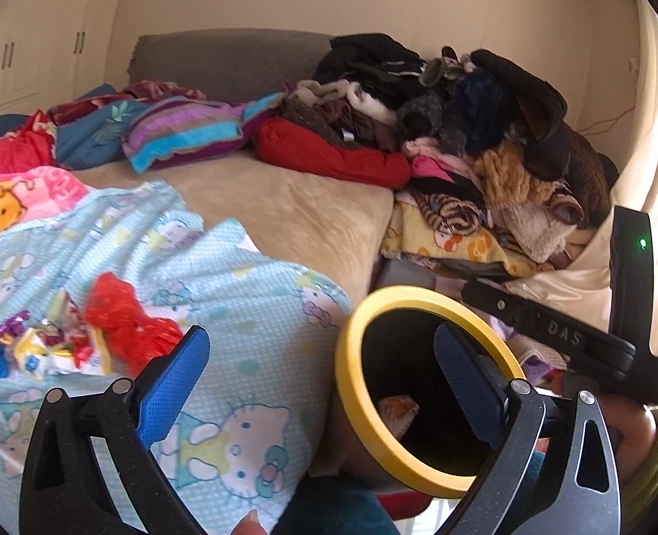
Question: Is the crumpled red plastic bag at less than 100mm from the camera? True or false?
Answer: false

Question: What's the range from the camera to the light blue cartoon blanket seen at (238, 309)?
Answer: 298mm

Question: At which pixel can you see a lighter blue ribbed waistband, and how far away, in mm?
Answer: No lighter blue ribbed waistband in view, so I can't say.

